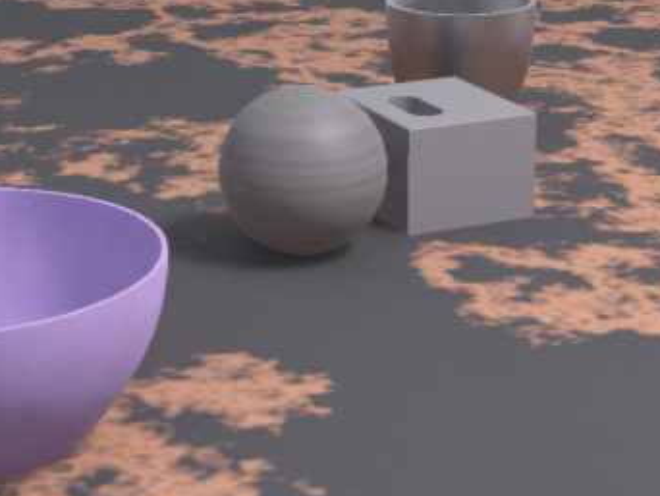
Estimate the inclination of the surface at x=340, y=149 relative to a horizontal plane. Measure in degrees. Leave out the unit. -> 62
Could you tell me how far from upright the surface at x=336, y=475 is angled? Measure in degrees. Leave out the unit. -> 90
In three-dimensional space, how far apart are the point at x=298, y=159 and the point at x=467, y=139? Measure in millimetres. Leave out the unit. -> 91
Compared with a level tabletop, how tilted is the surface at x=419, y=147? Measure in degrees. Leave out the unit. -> 90
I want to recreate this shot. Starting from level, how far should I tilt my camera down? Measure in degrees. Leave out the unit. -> 19
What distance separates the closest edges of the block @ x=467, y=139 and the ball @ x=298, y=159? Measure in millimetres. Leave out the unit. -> 13
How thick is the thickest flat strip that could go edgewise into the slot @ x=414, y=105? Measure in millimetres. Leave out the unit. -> 15
